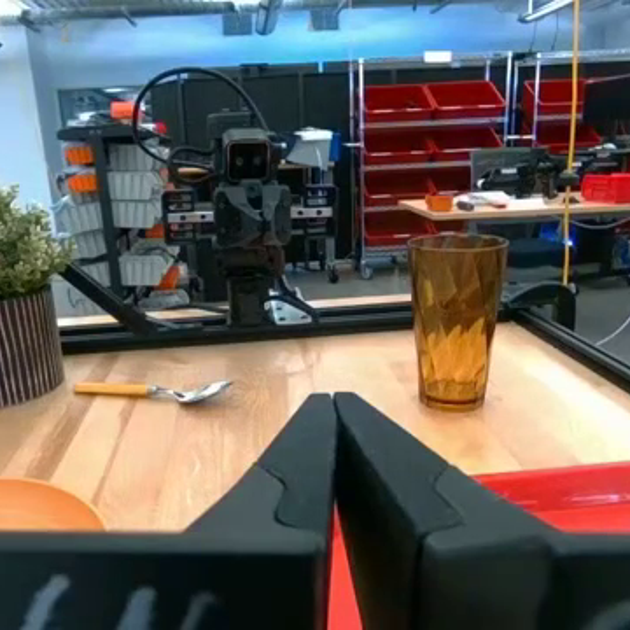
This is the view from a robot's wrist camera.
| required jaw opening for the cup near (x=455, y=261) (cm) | 7.0 |
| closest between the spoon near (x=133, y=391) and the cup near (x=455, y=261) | cup |
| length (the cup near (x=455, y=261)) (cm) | 16.6 |
